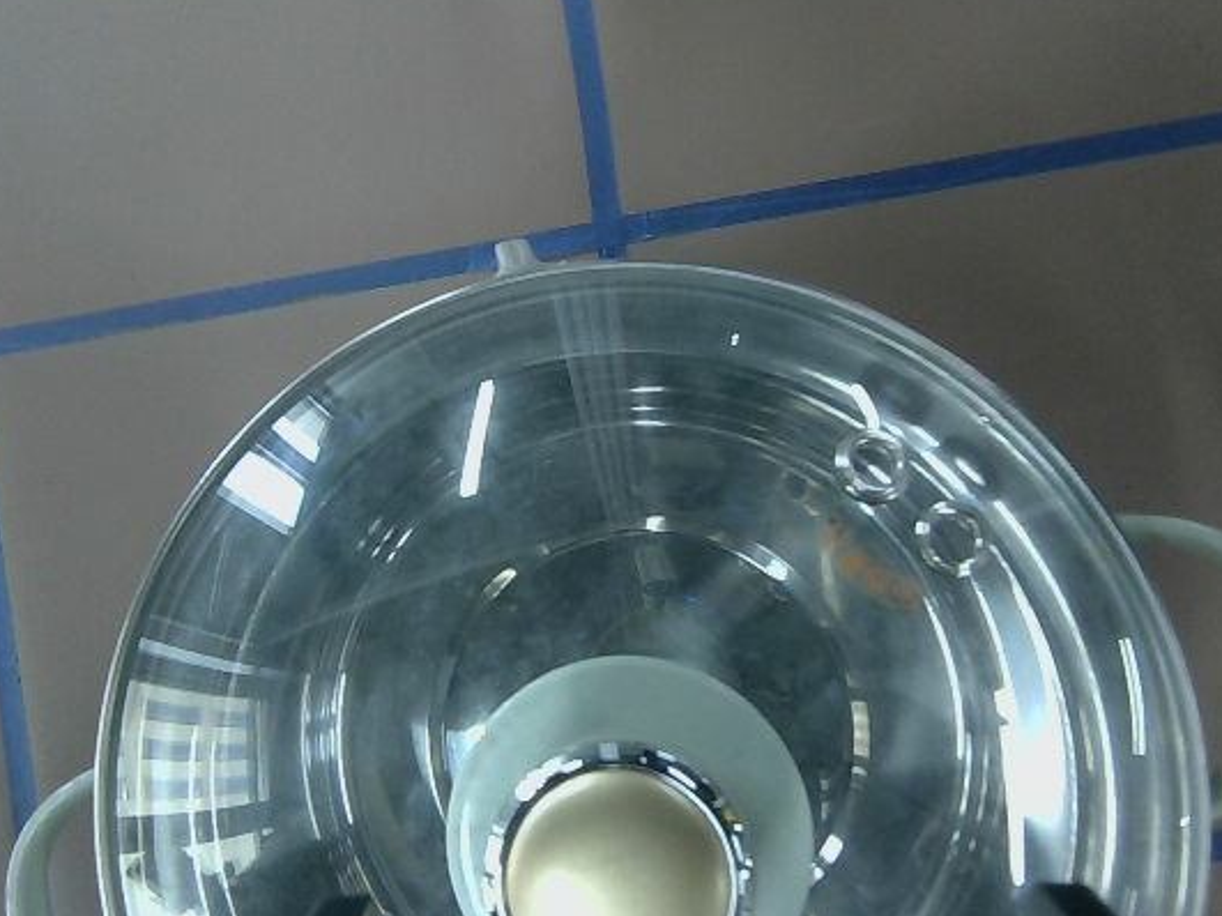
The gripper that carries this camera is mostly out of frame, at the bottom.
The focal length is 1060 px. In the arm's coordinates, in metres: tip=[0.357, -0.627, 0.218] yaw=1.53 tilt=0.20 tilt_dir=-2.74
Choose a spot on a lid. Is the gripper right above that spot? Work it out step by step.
Lid: pixel (719, 772)
Spot straight below the gripper: (696, 899)
Error right in the picture ≈ 0.004 m
Error up in the picture ≈ 0.018 m
Picture right, in the arm's axes = (cos(yaw), sin(yaw)) = (cos(1.53), sin(1.53)) = (0.041, 0.999)
Picture up, in the arm's axes = (-sin(yaw), cos(yaw)) = (-0.999, 0.041)
Move = error right × picture right + error up × picture up = 0.004 × (0.041, 0.999) + 0.018 × (-0.999, 0.041) = (-0.018, 0.005) m
New position = tip + move = (0.357, -0.627) + (-0.018, 0.005) = (0.339, -0.622) m
Distance to move = √((-0.018)² + 0.005²) = 0.019 m
Lined up (within 0.02 m)? 0.019 < 0.02, so yes
